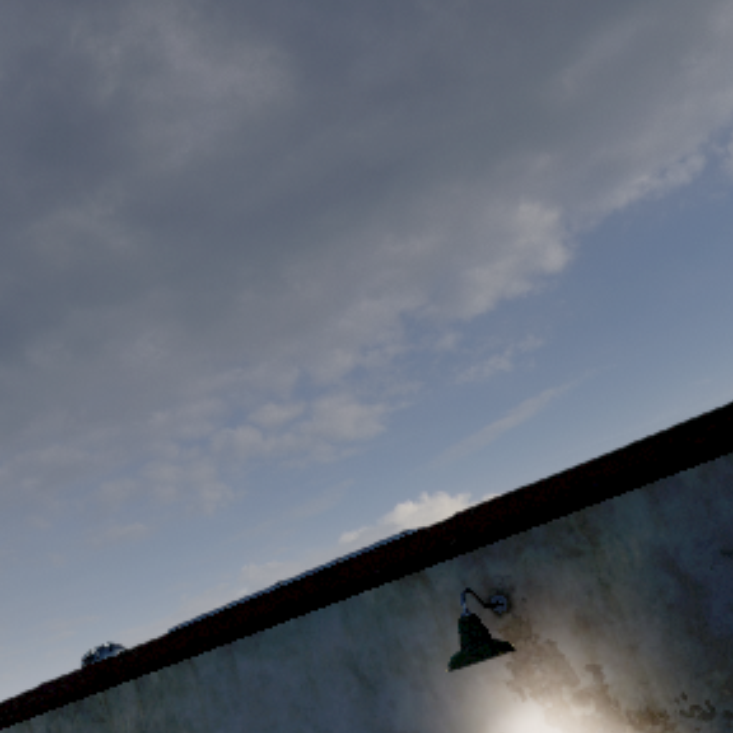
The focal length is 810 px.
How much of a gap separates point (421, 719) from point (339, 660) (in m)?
0.79

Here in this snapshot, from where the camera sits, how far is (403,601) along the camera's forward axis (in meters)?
5.88

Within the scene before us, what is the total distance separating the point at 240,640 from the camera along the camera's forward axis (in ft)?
22.0

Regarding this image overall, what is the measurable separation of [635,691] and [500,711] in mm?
940

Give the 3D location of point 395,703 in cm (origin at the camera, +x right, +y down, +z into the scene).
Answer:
(21, 248, 581)

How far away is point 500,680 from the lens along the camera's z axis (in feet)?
17.7

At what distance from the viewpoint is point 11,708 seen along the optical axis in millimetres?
8198

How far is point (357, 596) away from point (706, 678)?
251 cm

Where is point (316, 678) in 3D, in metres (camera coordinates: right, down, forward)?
(-0.40, 2.46, 6.23)

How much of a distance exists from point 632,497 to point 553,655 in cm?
116

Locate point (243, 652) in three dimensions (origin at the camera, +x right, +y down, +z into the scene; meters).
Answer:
(-1.04, 2.42, 6.67)

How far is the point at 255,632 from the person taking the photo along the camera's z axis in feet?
21.5

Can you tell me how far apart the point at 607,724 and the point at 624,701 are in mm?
194

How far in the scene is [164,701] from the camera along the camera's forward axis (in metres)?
7.11

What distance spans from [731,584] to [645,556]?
0.51m

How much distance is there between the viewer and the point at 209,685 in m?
6.83

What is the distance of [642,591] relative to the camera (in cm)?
495

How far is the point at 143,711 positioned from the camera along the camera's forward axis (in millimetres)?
7242
